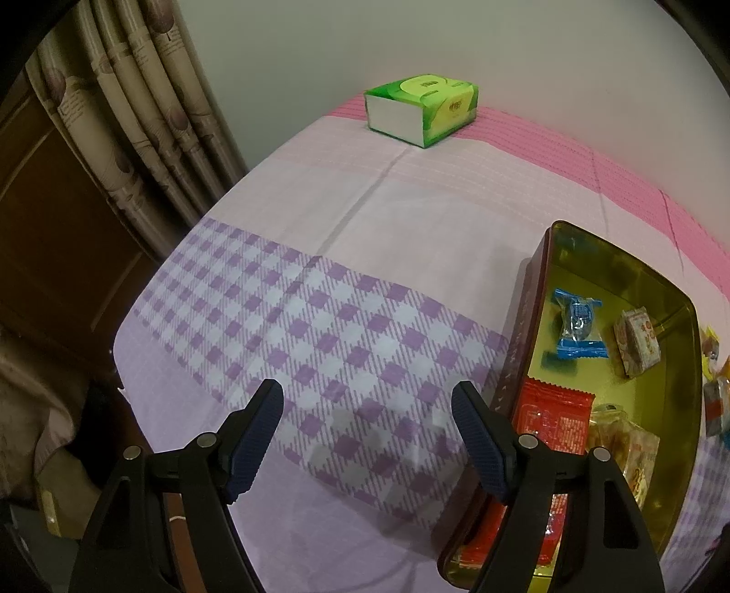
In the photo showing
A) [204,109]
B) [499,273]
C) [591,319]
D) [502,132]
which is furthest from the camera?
[204,109]

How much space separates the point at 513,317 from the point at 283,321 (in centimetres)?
17.0

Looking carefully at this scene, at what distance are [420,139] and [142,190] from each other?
77.9 cm

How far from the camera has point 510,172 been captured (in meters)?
0.265

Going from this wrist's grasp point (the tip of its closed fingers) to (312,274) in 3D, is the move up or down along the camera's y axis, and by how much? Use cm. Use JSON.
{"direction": "up", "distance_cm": 6.2}

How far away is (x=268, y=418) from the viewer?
93 mm

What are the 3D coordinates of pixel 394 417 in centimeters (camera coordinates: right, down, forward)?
(1.7, 6.6, 16.2)

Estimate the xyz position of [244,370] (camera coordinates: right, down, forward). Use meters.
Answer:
(-0.089, 0.045, 0.189)

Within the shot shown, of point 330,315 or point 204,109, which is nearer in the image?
point 330,315

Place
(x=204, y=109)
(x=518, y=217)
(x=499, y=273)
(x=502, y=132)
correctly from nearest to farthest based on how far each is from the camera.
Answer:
(x=499, y=273), (x=518, y=217), (x=502, y=132), (x=204, y=109)

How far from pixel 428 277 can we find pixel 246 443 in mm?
169

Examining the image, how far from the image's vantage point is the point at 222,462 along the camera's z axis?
63mm

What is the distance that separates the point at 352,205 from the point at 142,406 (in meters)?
0.272

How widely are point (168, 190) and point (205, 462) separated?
87.2 centimetres

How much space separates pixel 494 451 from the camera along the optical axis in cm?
6.9

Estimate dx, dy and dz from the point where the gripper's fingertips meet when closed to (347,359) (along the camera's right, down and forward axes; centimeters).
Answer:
(-1.2, -0.1, 5.2)

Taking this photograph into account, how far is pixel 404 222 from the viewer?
0.775 feet

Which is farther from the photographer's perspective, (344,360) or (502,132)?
(502,132)

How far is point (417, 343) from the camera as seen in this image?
0.598ft

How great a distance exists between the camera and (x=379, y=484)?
143 mm

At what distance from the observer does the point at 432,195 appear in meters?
0.251

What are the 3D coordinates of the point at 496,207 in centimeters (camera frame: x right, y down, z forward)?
(12.6, -9.7, 23.8)

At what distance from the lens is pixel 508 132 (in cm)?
31.1

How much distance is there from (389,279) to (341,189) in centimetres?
12.5

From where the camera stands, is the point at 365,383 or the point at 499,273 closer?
the point at 365,383

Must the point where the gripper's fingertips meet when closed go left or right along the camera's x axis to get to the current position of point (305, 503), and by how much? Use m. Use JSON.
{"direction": "left", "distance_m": 0.037}

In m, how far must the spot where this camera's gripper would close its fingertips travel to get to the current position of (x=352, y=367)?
0.050
